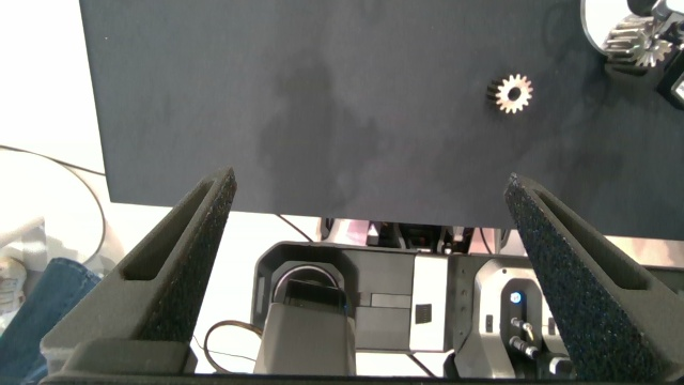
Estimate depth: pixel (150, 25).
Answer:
13.9 inches or so.
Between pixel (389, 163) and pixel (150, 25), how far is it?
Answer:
Somewhere around 11.8 inches.
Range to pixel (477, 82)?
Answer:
About 15.6 inches.
